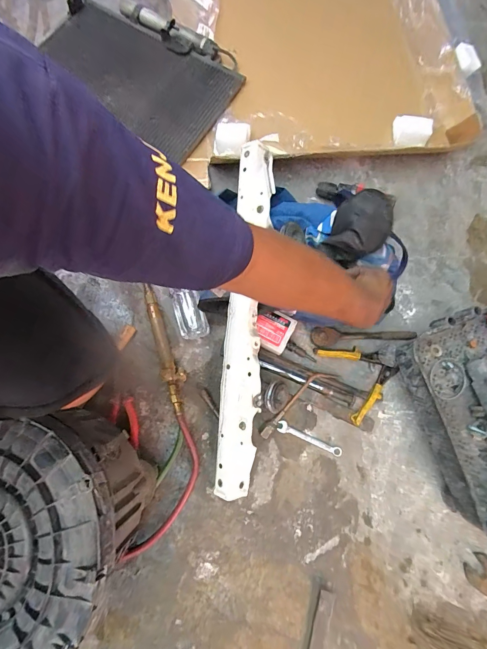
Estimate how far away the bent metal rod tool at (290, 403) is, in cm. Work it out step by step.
Opposite edges: (259, 434), (327, 373)
Physical span parallel to the image plane: about 19.8 cm
Apparent span = sqrt((327 - 259)^2 + (434 - 373)^2) = 91 px
Focal length: about 330 px
Depth = focal length * physical span / apparent span = 330 * 19.8 / 91 = 71.8 cm
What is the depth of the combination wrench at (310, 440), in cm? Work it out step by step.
Opposite edges: (277, 424), (341, 455)
Physical span parallel to the image plane: about 15.4 cm
Apparent span = sqrt((341 - 277)^2 + (455 - 424)^2) = 71 px
Depth = focal length * physical span / apparent span = 330 * 15.4 / 71 = 71.6 cm
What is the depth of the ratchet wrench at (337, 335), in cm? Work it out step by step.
Opposite edges: (310, 337), (416, 337)
Physical span parallel to the image plane: about 24.1 cm
Apparent span = 416 - 310 = 106 px
Depth = focal length * physical span / apparent span = 330 * 24.1 / 106 = 75.0 cm
